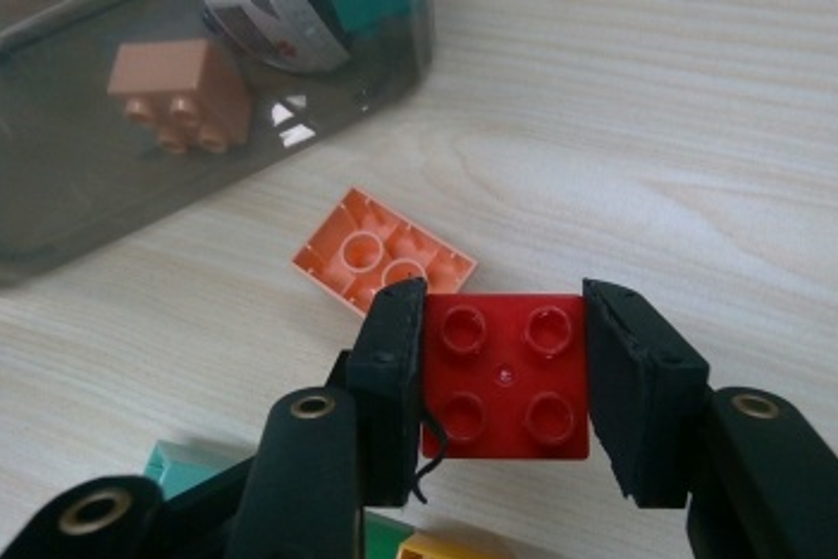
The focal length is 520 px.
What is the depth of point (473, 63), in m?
0.200
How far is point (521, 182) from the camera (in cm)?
18.1
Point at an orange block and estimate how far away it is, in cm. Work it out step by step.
Location: (177, 87)
Endpoints: (179, 41), (179, 151)
Apparent size = 151 - 41 = 110 px
Actual size ≈ 3.7 cm
Distance from the camera = focal length * actual size / apparent size = 520 * 3.7 / 110 = 17.5 cm
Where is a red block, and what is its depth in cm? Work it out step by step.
Location: (504, 364)
Endpoints: (506, 295), (506, 457)
Apparent size = 457 - 295 = 162 px
Actual size ≈ 3.1 cm
Distance from the camera = focal length * actual size / apparent size = 520 * 3.1 / 162 = 10.0 cm
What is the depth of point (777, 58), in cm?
18.8
